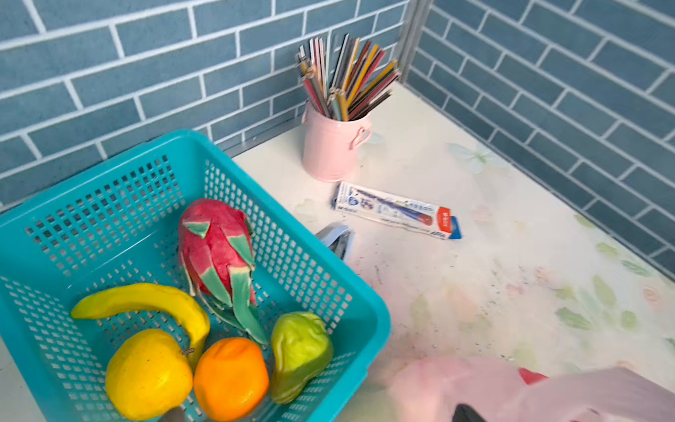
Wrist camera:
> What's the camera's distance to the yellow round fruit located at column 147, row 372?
0.284 m.
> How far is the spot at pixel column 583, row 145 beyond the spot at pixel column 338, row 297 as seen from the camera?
0.276 m.
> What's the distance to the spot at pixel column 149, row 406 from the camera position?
0.280 m.
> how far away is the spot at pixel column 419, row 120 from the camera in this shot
0.705 m.
